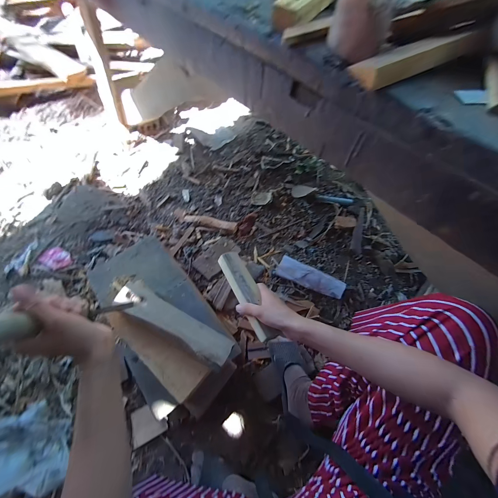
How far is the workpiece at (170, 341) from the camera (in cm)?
48.2
